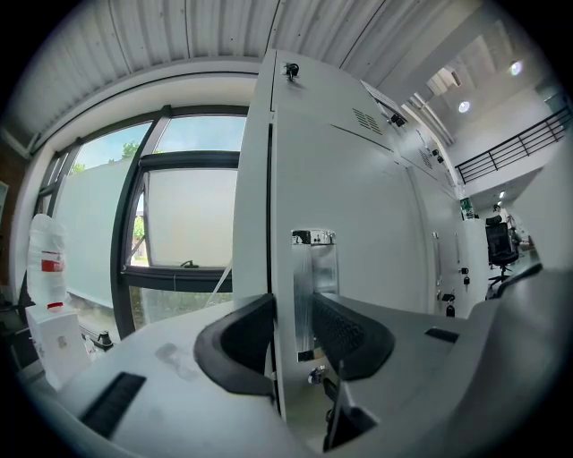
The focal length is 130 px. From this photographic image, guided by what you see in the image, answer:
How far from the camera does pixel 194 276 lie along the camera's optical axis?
650 mm

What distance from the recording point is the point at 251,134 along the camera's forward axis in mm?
137

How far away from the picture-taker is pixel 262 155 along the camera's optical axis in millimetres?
131

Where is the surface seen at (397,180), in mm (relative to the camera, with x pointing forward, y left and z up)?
(179, -178, 78)

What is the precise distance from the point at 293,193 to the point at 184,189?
1.077 m

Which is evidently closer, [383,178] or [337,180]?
[337,180]

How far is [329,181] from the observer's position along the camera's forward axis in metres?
0.139

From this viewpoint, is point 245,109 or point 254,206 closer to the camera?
point 254,206

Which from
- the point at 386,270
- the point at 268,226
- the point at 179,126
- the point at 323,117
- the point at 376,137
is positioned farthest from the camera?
the point at 179,126

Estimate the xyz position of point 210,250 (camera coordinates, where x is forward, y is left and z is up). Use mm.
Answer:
(852, 538, -151)

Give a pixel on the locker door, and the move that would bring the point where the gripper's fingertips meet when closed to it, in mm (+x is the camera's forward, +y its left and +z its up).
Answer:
[358, 207], offset (32, -71, 77)

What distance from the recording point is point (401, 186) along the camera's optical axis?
0.583 ft

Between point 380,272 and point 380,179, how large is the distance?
0.124 m

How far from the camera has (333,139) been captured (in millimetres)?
154

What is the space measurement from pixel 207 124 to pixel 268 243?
1.478 m

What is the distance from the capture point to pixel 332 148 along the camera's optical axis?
0.493 feet

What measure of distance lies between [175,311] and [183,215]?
2.250ft

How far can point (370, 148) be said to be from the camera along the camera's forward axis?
17.6cm
